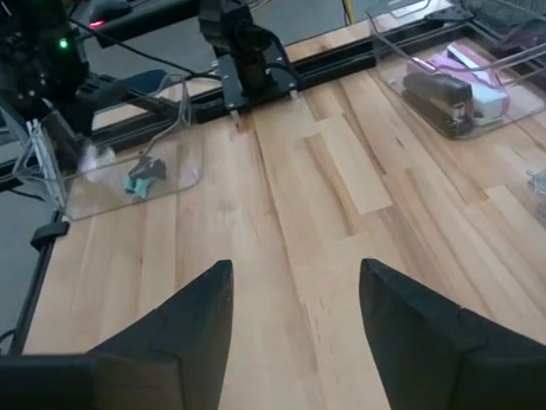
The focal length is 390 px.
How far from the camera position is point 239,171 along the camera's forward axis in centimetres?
57.0

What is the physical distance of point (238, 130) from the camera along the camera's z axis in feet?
2.12

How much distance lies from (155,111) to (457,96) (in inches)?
18.59

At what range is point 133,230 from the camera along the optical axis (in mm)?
540

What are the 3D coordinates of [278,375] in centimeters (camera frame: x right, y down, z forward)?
(0.5, 15.7, 35.3)

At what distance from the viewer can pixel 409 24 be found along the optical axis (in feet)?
2.31

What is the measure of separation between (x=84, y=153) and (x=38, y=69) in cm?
28.1

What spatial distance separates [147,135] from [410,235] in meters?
0.49

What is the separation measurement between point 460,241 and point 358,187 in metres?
0.14

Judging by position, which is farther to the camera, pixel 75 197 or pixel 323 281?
pixel 75 197

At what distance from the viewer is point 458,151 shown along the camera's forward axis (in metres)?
0.49

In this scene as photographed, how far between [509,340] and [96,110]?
1.613 feet

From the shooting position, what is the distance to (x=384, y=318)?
0.09 meters

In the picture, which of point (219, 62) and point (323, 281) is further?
point (219, 62)

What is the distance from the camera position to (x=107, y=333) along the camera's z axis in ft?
1.41

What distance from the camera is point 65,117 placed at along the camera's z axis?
1.651 feet

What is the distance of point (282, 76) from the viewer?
67.5cm

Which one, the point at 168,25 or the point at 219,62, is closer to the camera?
the point at 219,62

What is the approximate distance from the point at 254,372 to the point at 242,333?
43 mm

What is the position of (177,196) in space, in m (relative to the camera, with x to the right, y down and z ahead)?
(-0.143, -0.013, 0.568)

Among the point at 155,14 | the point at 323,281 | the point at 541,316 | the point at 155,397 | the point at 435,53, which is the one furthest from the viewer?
the point at 155,14

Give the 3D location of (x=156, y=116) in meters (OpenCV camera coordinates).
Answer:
(-0.216, -0.164, 0.708)

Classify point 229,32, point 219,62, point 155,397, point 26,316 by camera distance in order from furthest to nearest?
1. point 219,62
2. point 229,32
3. point 26,316
4. point 155,397
